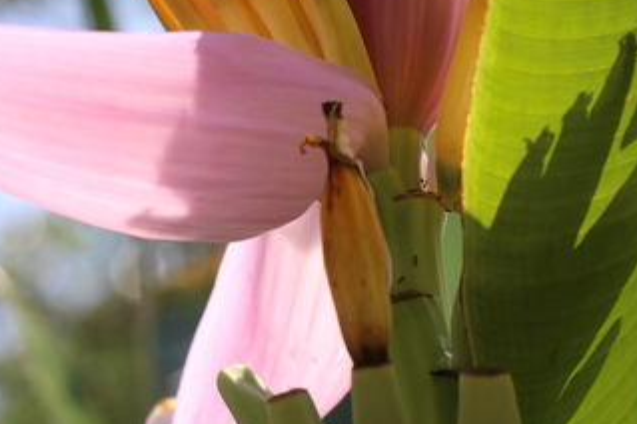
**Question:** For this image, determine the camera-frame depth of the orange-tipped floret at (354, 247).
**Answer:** Approx. 35.0 centimetres.

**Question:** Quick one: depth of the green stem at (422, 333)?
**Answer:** Approx. 38.1 centimetres.

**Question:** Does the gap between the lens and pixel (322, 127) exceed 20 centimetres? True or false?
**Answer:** True.

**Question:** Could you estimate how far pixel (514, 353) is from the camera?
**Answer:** Approx. 37.9 centimetres.

